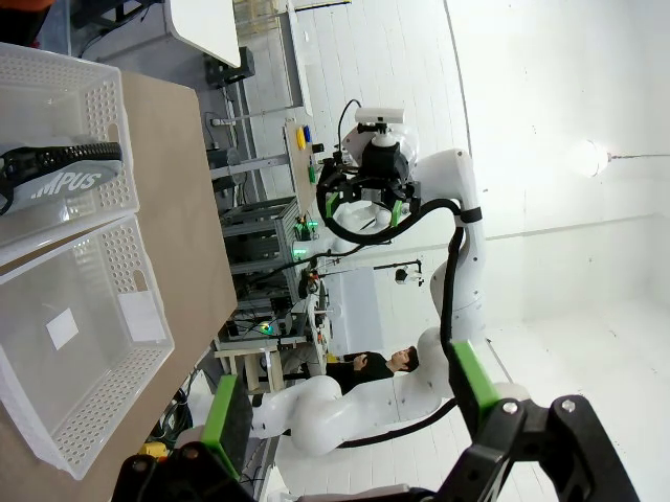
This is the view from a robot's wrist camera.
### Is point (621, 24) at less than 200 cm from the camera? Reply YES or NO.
NO

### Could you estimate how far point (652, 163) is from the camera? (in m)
3.414

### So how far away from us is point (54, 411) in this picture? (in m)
0.334

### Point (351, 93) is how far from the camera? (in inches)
150.0

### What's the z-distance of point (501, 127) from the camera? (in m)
3.686

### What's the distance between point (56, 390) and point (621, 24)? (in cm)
545.2

